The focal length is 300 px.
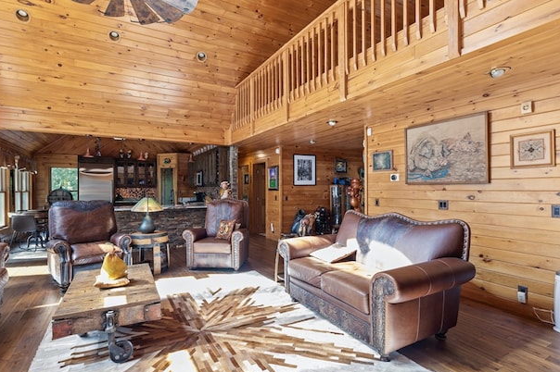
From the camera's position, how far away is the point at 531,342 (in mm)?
2442

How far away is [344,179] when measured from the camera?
25.3ft

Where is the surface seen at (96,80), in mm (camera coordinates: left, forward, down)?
(3042, 4989, -1746)

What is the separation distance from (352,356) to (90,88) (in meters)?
5.50

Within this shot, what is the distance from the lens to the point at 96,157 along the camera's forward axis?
32.1ft

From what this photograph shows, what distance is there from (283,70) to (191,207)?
3.58 m

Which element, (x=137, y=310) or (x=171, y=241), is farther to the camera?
(x=171, y=241)

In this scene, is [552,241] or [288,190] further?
[288,190]

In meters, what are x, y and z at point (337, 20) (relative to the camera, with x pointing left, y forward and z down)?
(-0.66, 3.49, -1.91)

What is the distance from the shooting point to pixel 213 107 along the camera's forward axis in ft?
20.3

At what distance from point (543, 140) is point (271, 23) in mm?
4100

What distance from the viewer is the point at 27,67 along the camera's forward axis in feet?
14.8

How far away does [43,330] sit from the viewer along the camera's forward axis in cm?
267

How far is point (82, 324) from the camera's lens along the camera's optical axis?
2.04 m

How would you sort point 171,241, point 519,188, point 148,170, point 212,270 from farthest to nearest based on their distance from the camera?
point 148,170
point 171,241
point 212,270
point 519,188

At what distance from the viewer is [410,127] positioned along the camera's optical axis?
13.5 feet

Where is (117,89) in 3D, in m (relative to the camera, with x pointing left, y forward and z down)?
(2.81, 5.19, -1.67)

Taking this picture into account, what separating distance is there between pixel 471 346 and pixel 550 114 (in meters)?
2.25

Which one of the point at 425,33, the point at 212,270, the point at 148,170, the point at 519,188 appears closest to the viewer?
the point at 425,33

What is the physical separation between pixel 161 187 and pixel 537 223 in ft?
32.5

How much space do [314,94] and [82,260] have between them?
360cm

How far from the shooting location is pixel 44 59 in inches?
177

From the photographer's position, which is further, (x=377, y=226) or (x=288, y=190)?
(x=288, y=190)
